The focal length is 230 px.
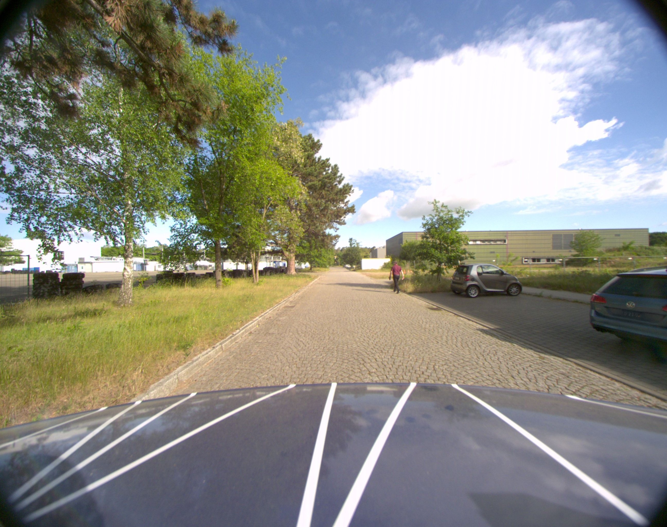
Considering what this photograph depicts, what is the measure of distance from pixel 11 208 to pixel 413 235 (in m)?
67.0

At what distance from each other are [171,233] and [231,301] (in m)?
7.48

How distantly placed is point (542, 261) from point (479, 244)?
1785 centimetres

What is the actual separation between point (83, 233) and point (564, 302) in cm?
1683

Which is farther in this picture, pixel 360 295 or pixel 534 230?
pixel 534 230

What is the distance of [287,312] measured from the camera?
8802 millimetres

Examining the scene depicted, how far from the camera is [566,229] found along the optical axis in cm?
6486

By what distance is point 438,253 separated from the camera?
44.8 ft

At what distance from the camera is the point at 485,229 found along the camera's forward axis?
65.0m

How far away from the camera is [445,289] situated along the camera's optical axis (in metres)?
13.1

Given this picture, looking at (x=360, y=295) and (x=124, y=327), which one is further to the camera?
(x=360, y=295)

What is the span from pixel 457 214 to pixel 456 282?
183 inches

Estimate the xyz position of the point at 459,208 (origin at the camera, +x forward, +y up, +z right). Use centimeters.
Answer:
(1362, 332, 726)

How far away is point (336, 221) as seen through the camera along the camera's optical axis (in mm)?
28977

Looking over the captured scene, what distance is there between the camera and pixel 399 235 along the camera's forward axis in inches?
2757

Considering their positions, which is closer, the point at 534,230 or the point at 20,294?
the point at 20,294

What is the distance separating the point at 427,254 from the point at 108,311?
1450cm

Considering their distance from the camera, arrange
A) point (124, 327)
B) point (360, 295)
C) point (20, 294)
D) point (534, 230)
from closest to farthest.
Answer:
point (124, 327)
point (360, 295)
point (20, 294)
point (534, 230)

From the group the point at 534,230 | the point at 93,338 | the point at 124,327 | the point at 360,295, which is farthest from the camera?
the point at 534,230

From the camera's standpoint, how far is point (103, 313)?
23.6 feet

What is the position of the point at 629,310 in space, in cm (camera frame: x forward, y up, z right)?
(395, -74, 496)

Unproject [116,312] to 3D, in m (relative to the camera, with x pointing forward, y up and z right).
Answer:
(7.20, -1.43, -6.70)

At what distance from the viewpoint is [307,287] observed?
56.8 feet
